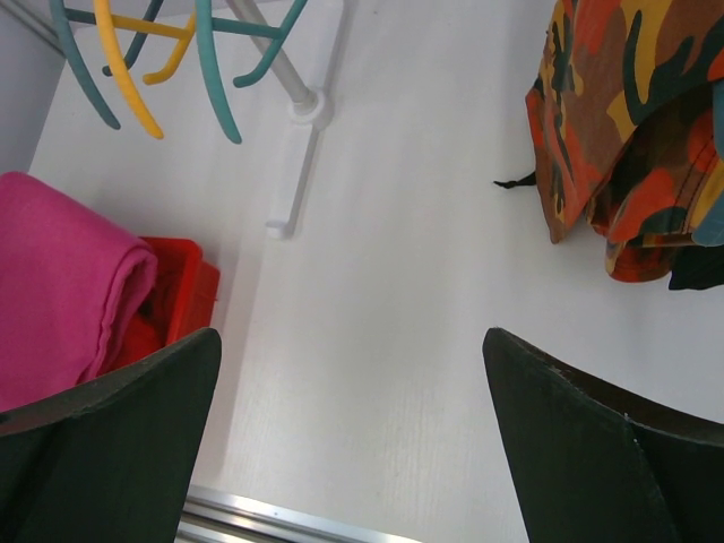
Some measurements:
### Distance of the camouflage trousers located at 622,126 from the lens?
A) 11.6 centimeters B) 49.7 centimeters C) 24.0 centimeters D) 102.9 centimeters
C

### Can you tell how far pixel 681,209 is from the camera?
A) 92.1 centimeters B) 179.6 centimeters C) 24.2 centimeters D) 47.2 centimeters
C

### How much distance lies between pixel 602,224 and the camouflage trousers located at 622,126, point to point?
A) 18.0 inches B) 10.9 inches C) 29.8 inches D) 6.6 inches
D

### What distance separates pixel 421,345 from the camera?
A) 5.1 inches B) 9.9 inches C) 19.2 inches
C

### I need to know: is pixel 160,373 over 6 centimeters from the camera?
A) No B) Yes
B

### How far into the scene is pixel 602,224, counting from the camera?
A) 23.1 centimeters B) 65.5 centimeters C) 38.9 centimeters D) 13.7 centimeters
C

